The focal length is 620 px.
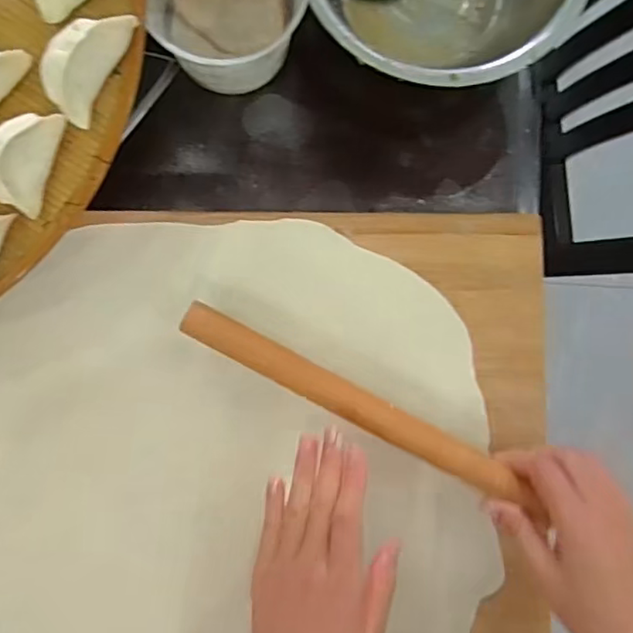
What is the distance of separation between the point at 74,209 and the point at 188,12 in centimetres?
20.1

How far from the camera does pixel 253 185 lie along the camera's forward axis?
19.58 inches

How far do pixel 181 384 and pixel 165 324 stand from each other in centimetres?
4.8

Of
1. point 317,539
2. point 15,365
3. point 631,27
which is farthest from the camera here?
point 631,27

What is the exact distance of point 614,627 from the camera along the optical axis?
40.6 cm

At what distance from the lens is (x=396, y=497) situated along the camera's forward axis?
0.508 meters

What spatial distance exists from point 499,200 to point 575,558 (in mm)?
263

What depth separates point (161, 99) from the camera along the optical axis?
0.481 m

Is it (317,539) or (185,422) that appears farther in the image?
(185,422)

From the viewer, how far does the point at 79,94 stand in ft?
1.149

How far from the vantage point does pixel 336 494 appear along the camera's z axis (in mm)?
409

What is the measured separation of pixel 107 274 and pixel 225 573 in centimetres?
24.2

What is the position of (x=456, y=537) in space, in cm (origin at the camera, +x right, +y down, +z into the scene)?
(10.7, 16.8, 50.6)

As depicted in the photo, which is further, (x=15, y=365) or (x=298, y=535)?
(x=15, y=365)

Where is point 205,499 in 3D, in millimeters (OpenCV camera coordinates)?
(-86, 138, 489)

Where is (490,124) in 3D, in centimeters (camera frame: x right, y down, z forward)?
(14.7, -16.3, 51.7)

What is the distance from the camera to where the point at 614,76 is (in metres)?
0.601

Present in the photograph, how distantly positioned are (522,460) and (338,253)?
19.7cm

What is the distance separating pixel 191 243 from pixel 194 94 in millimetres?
126

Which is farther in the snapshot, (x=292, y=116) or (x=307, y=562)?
(x=292, y=116)

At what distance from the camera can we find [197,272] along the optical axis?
0.470 meters

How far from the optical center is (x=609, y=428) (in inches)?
59.64

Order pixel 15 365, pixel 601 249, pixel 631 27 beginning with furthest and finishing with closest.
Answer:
pixel 601 249 > pixel 631 27 > pixel 15 365
